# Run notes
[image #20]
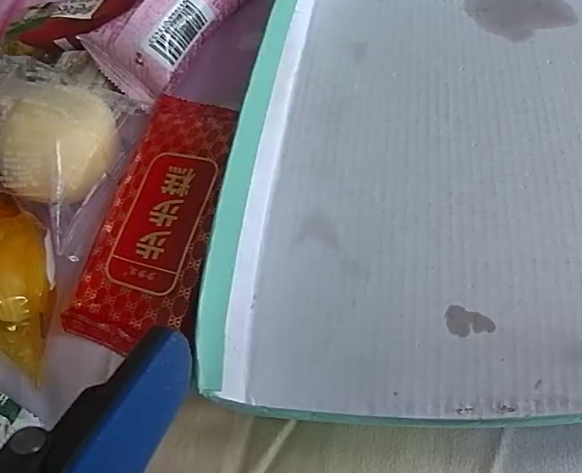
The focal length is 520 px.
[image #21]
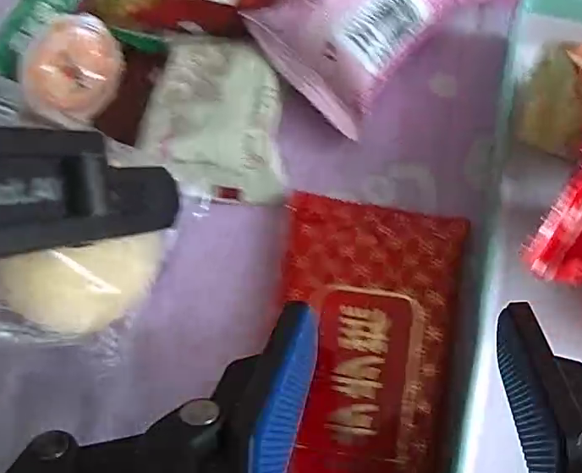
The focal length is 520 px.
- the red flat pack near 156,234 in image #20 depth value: 19.9 cm
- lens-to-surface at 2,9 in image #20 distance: 33.9 cm
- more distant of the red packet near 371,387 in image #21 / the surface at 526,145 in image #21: The surface at 526,145 in image #21
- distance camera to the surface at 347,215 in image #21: 16.9 cm
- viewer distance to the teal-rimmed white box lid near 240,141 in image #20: 18.6 cm
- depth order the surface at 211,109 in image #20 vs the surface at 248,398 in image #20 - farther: The surface at 211,109 in image #20
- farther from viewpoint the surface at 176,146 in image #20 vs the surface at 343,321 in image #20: The surface at 176,146 in image #20
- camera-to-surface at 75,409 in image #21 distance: 16.5 cm
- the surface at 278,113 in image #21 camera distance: 19.0 cm
